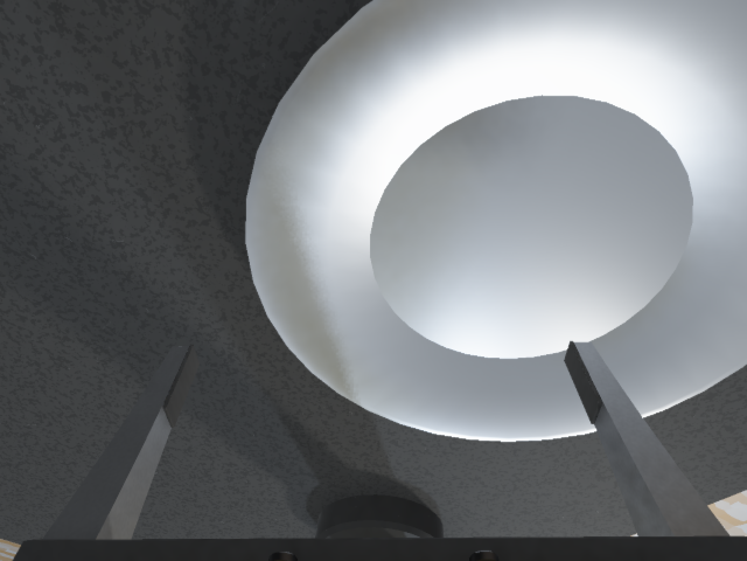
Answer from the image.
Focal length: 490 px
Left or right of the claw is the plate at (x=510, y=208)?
Right, judging by the image.
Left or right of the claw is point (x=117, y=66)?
Left, judging by the image.
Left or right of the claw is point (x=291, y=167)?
Left, judging by the image.
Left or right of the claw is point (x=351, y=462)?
Left, judging by the image.
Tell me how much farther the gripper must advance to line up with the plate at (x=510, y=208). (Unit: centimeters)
Something like 6.4 centimeters.
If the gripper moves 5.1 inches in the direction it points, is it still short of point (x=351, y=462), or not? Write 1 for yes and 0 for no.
0
